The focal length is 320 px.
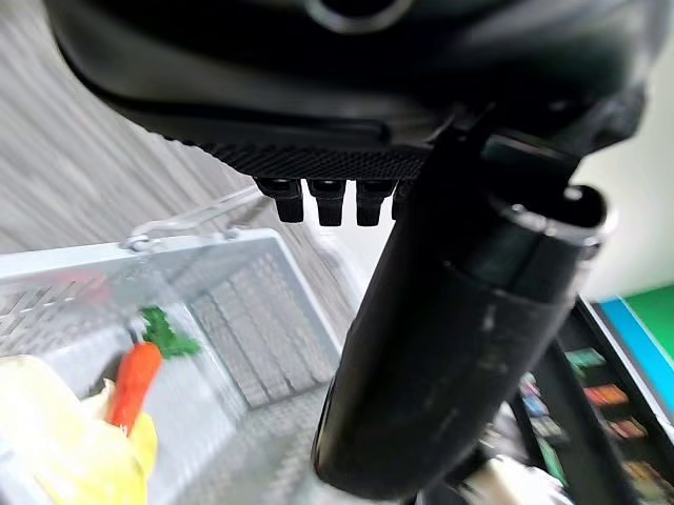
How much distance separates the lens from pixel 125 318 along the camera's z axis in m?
0.369

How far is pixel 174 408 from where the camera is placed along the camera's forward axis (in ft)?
1.337

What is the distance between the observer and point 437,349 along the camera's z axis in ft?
0.198

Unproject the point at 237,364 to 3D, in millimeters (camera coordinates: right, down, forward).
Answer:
(-178, 148, 486)

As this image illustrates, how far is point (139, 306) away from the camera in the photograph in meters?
0.365

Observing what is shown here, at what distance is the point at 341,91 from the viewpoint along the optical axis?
0.048 metres

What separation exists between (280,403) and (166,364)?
0.543 ft

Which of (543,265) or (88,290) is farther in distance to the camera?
(88,290)

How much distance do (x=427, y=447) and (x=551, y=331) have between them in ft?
0.130

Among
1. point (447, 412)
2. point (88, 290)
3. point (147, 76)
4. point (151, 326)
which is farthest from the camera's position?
point (151, 326)

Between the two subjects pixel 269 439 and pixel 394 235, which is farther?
pixel 269 439

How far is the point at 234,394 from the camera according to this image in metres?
0.486

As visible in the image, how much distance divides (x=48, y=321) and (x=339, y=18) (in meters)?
0.350

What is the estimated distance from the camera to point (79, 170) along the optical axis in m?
0.823

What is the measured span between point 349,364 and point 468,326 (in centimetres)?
3.7

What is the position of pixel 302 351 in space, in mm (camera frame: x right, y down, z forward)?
(-77, 126, 473)

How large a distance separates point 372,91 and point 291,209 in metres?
0.115

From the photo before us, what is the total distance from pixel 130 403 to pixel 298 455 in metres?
0.185

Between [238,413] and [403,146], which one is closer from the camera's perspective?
[403,146]

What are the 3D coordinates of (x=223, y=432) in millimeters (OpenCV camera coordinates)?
(-183, 231, 448)

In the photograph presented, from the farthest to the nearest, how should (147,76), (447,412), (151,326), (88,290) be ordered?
1. (151,326)
2. (88,290)
3. (447,412)
4. (147,76)

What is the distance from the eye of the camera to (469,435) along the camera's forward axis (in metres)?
0.071

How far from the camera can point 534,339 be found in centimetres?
5.5
